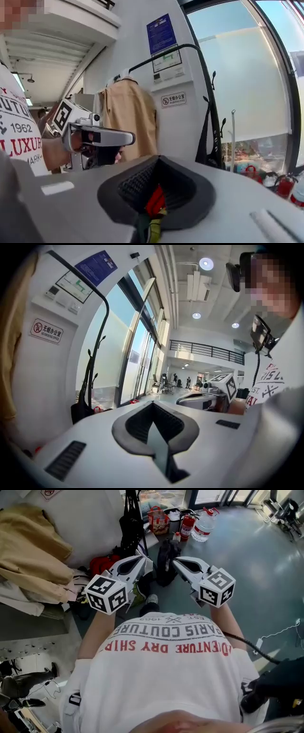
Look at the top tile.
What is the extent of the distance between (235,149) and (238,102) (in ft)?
2.027

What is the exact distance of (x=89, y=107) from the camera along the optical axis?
141.7 centimetres

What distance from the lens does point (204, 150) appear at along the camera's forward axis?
48.9 cm

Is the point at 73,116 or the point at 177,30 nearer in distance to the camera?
the point at 73,116

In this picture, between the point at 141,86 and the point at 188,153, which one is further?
the point at 141,86

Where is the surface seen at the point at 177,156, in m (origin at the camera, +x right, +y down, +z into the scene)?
(0.249, 0.351, 0.916)

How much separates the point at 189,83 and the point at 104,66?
1480mm

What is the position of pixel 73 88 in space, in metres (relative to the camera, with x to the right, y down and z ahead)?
(-2.599, -0.989, 2.665)

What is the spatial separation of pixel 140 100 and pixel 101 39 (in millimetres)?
1317

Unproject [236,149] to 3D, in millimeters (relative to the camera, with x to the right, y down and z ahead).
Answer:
(1065, 391, 974)

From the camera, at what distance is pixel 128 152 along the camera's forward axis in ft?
2.338

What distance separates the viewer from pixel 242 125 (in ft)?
2.614

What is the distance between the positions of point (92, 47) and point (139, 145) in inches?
85.08

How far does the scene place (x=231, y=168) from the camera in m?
0.715

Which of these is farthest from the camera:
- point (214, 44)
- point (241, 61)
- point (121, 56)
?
point (121, 56)

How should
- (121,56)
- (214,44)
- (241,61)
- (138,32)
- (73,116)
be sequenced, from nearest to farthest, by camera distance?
(73,116) → (241,61) → (214,44) → (138,32) → (121,56)

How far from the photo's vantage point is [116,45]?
1227mm

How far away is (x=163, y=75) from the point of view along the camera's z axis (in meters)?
0.843

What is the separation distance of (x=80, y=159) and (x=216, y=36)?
1.546 meters

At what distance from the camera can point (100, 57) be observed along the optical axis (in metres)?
1.510

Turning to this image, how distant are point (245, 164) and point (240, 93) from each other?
96.1 centimetres

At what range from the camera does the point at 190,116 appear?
79.9 centimetres

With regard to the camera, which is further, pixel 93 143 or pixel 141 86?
pixel 141 86
